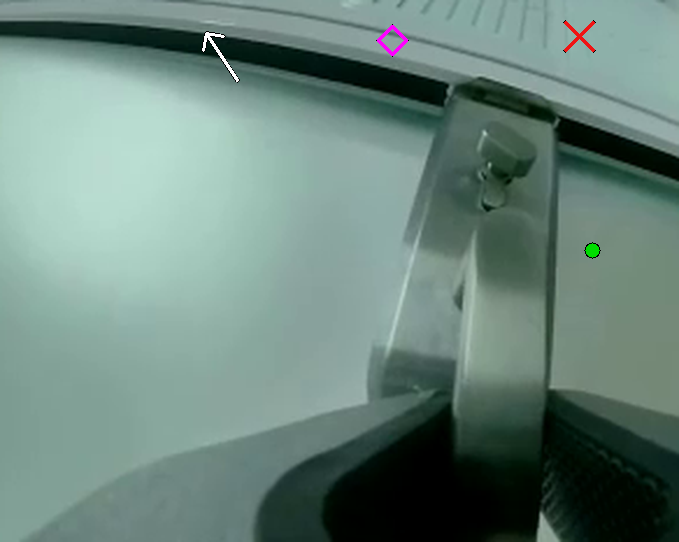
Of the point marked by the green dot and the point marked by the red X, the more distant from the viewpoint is the point marked by the red X.
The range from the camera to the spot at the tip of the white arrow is 0.229 m.
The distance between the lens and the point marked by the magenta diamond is 0.195 m.
